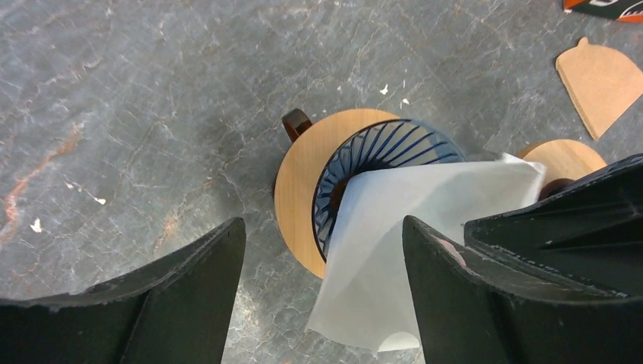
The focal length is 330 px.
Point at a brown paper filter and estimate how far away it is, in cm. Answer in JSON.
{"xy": [601, 76], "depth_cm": 39.2}
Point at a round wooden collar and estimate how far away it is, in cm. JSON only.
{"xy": [313, 148], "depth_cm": 21.1}
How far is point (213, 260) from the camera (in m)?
0.105
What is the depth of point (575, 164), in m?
0.250
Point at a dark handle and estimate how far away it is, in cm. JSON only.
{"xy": [296, 120], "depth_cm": 22.8}
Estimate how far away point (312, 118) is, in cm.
30.4
